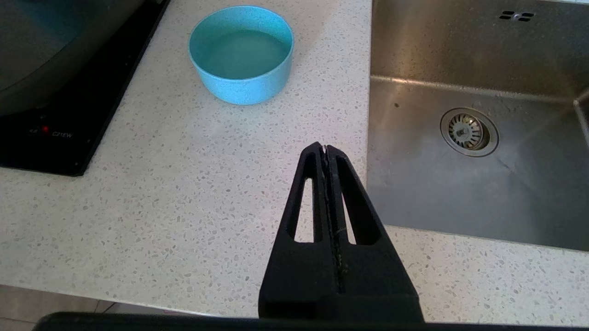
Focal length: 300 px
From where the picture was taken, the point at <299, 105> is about 35.3 cm away.
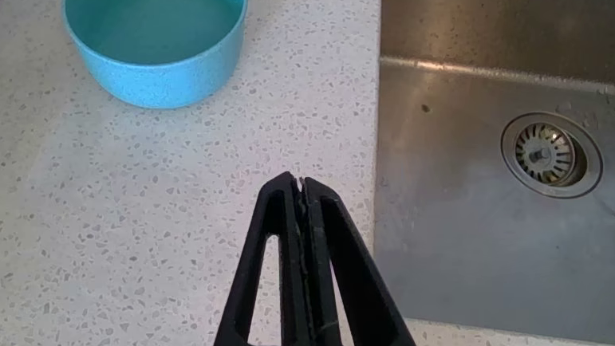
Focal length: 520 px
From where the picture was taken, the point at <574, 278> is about 42.5 cm away.
